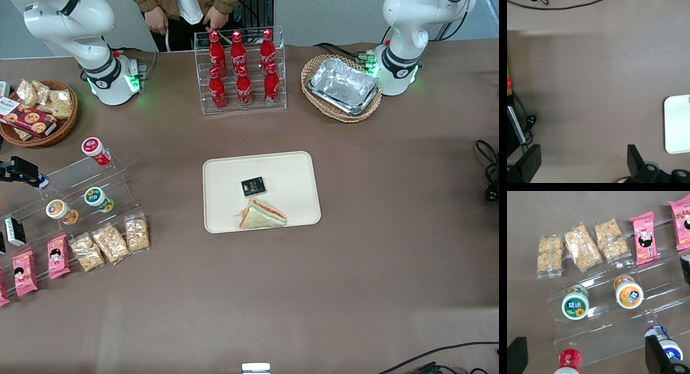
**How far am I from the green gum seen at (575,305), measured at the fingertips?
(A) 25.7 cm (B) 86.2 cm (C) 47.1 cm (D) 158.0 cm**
A

